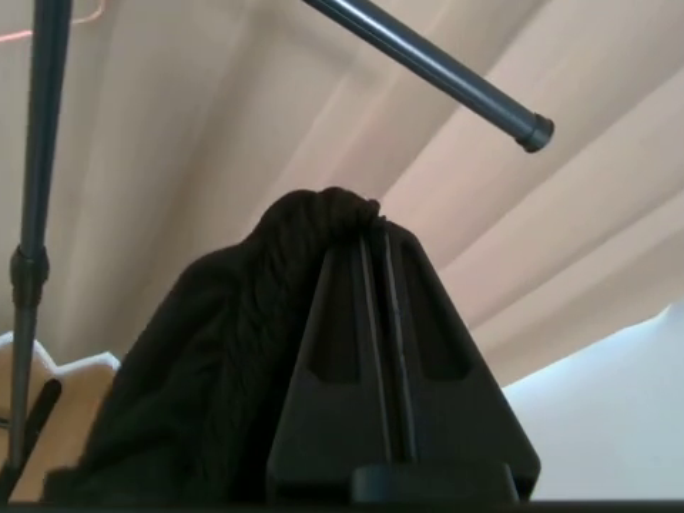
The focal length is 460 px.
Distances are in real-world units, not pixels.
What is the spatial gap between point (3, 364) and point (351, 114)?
1060mm

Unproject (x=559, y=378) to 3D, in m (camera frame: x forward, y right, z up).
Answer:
(1.022, 0.482, -0.269)

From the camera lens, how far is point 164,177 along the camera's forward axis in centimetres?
71.6

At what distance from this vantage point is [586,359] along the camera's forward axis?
3.218 ft

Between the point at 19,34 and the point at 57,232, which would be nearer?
the point at 19,34

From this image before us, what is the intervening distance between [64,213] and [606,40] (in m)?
0.81

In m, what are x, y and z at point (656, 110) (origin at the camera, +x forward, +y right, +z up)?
(0.578, 0.396, 0.184)

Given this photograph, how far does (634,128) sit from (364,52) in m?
0.37

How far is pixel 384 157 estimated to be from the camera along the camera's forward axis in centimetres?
64.1

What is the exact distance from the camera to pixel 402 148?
62.6 centimetres

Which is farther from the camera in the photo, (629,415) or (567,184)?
(629,415)

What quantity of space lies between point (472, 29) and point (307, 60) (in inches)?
7.46

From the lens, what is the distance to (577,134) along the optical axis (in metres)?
0.60

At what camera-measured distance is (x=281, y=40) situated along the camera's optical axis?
0.53m

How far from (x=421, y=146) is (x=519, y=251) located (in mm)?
288

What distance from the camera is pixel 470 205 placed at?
2.295ft

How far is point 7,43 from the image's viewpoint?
562 mm

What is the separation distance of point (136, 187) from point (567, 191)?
658 millimetres

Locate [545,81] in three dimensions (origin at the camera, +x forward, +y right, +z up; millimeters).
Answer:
(546, 241, 207)

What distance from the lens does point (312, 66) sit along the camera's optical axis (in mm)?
544

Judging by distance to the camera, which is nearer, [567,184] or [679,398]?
[567,184]

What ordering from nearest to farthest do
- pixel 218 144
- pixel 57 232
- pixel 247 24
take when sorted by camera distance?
pixel 247 24, pixel 218 144, pixel 57 232

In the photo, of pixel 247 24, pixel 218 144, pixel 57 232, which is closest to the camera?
pixel 247 24
